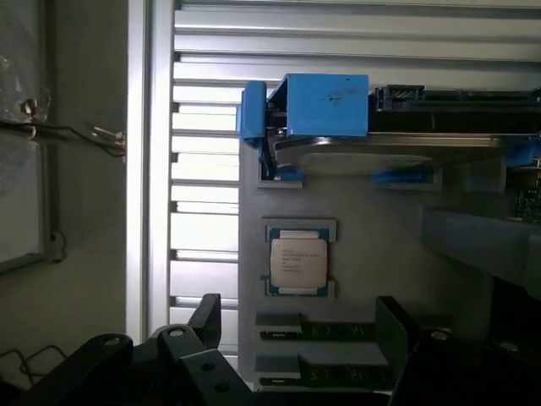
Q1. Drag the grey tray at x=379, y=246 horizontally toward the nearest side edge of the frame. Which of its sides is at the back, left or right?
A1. Left

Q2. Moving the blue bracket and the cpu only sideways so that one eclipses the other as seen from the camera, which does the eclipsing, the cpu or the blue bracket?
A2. The blue bracket

